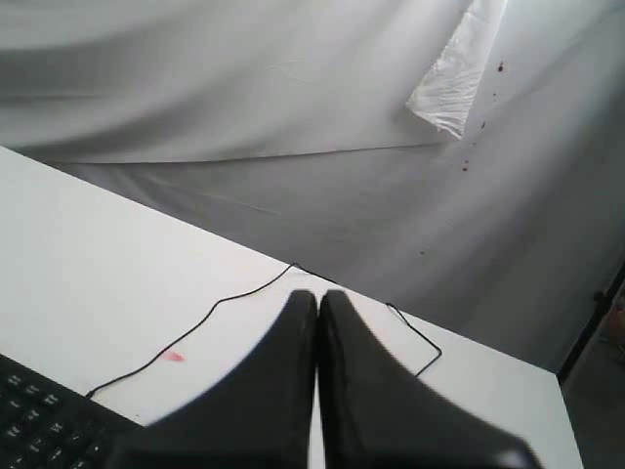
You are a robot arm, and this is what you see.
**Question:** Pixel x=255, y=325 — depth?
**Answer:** 620 mm

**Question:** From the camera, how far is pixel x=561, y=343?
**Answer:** 1264 mm

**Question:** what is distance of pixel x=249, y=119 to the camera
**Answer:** 1251 mm

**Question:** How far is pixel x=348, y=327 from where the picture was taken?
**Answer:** 94 mm

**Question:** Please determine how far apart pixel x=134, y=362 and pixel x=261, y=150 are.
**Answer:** 835 mm

